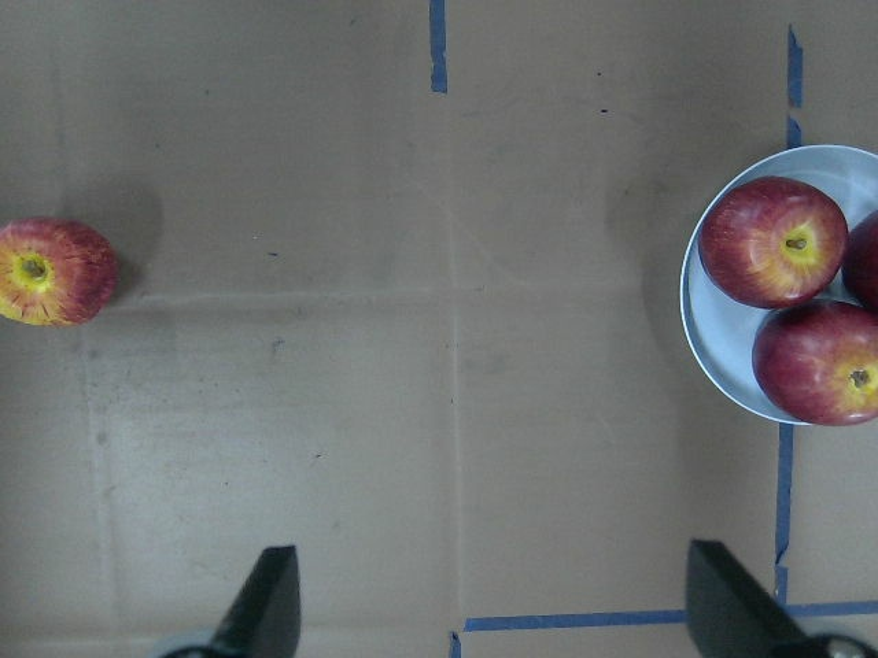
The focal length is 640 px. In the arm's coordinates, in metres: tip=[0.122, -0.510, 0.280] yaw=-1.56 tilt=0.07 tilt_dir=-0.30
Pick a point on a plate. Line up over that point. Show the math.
Plate: pixel (720, 325)
Spot straight below the gripper: (455, 398)
Gap right in the picture: about 0.179 m
Gap up in the picture: about 0.047 m
Picture right, in the arm's axes = (cos(yaw), sin(yaw)) = (cos(-1.56), sin(-1.56)) = (0.011, -1.000)
Picture up, in the arm's axes = (-sin(yaw), cos(yaw)) = (1.000, 0.011)
Move = gap right * picture right + gap up * picture up = 0.179 * (0.011, -1.000) + 0.047 * (1.000, 0.011) = (0.049, -0.178) m
New position = tip + move = (0.122, -0.510) + (0.049, -0.178) = (0.171, -0.688) m
Distance to move = sqrt(0.049^2 + (-0.178)^2) = 0.185 m
Lined up to begin with (within 0.02 m)? 0.185 >= 0.02, so no
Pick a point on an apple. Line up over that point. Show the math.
Apple: pixel (773, 239)
Spot straight below the gripper: (455, 398)
Gap right in the picture: about 0.180 m
Gap up in the picture: about 0.097 m
Picture right, in the arm's axes = (cos(yaw), sin(yaw)) = (cos(-1.56), sin(-1.56)) = (0.011, -1.000)
Picture up, in the arm's axes = (-sin(yaw), cos(yaw)) = (1.000, 0.011)
Move = gap right * picture right + gap up * picture up = 0.180 * (0.011, -1.000) + 0.097 * (1.000, 0.011) = (0.099, -0.179) m
New position = tip + move = (0.122, -0.510) + (0.099, -0.179) = (0.221, -0.689) m
Distance to move = sqrt(0.099^2 + (-0.179)^2) = 0.205 m
Lined up to begin with (within 0.02 m)? 0.205 >= 0.02, so no
